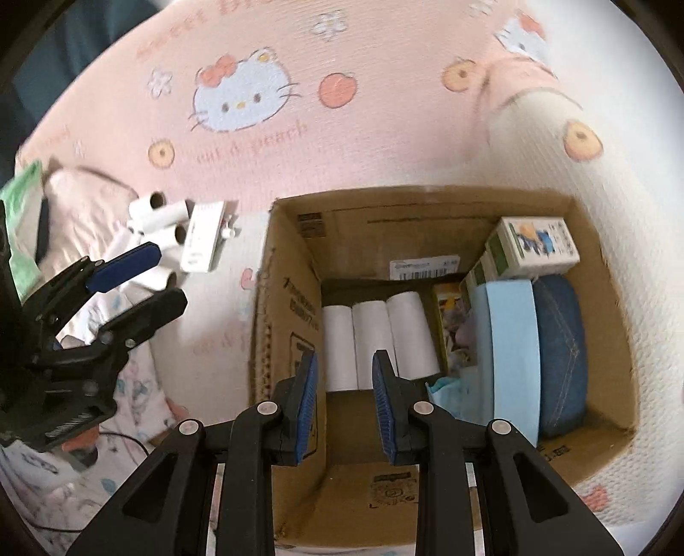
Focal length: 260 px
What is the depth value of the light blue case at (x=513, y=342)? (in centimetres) Roughly 16.7cm.
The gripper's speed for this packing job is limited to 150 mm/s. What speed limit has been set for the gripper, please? 150 mm/s.
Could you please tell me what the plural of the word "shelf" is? The plural of "shelf" is "shelves".
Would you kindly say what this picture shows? It shows black robotic grippers beside an open cardboard box of assorted items, resting on pastel bedding with cartoon prints.
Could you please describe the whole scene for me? An open cardboard box sits on soft, patterned bedding, holding white rolls, a light blue item, a dark blue item and a small printed carton. More white rolls lie on the bedding to the left of the box. Black gripper jaws with blue pads reach in from the bottom, and another black gripper is visible at the left.
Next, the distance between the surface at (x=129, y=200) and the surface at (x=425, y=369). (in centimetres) Roughly 66.5cm.
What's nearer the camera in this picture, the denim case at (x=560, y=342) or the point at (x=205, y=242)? The denim case.
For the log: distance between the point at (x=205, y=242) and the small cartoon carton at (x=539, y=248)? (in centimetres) Roughly 45.3cm.
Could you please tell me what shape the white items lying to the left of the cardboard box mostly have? Most of them are cylindrical, like small rolls.
